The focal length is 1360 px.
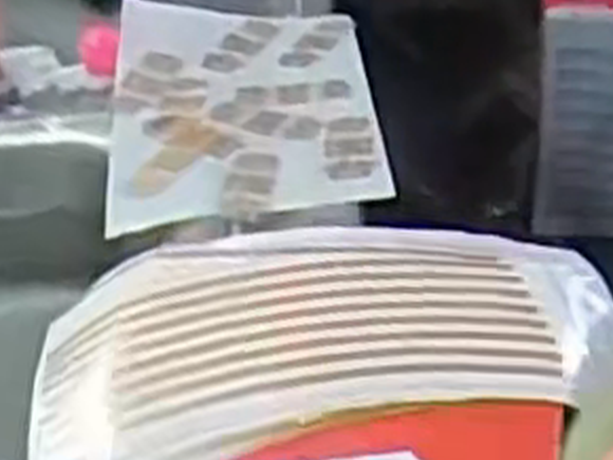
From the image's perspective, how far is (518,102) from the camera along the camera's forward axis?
246.7 centimetres

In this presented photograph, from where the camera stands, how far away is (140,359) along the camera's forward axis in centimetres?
62.8

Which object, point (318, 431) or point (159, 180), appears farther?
point (159, 180)

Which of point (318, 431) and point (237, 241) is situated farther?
point (237, 241)

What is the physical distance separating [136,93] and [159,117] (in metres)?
0.037

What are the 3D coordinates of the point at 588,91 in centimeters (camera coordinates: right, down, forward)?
(43.9, -21.5, 209.8)

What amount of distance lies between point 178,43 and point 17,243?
0.564ft

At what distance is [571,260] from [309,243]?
13.7cm

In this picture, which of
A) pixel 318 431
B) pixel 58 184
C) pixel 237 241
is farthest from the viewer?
pixel 58 184

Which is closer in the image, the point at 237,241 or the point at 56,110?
the point at 237,241

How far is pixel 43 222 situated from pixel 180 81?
0.130 metres

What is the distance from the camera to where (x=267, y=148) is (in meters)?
0.815

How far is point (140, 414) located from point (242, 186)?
0.210m

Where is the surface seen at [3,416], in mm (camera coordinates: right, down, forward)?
(-183, 113, 840)

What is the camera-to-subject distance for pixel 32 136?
2.844 feet

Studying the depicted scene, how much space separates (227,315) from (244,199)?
126mm

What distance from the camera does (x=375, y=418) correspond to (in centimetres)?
59.1

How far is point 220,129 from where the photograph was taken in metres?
0.829

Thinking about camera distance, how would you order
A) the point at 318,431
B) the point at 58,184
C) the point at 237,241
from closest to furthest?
the point at 318,431 < the point at 237,241 < the point at 58,184

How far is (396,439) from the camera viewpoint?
0.583 metres

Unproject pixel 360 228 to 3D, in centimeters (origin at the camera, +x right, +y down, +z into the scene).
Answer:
(2.9, -0.1, 73.2)

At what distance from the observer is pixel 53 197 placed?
890mm

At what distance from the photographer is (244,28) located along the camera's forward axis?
942 mm
